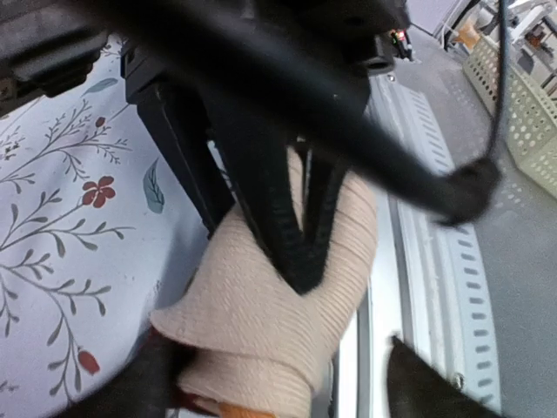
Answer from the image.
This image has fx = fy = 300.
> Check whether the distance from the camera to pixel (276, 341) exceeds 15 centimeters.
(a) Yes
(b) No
(b)
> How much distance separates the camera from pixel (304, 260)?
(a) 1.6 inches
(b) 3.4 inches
(b)
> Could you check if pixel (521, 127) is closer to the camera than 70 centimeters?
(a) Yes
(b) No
(a)
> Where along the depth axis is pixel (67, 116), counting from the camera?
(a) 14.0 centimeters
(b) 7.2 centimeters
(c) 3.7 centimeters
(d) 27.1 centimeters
(a)
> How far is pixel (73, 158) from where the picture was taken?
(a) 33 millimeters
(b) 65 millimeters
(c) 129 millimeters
(c)
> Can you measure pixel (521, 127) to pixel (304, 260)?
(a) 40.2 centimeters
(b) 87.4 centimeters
(a)
